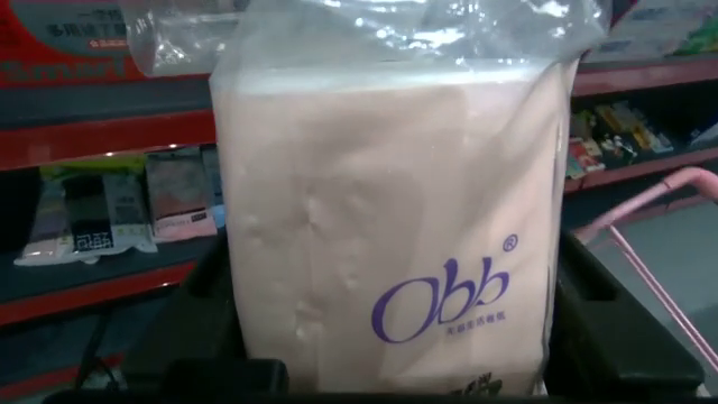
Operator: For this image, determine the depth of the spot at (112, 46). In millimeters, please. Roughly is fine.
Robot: 372 mm
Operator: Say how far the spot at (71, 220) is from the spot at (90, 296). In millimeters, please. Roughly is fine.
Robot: 151 mm
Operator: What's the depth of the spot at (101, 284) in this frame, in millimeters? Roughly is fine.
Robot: 701 mm
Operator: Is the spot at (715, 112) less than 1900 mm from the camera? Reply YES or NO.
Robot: YES
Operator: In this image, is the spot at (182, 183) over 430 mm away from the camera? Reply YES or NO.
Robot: YES
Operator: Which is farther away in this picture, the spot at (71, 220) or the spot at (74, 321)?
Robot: The spot at (74, 321)
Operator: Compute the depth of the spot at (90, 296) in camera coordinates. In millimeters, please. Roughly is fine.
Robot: 707 mm
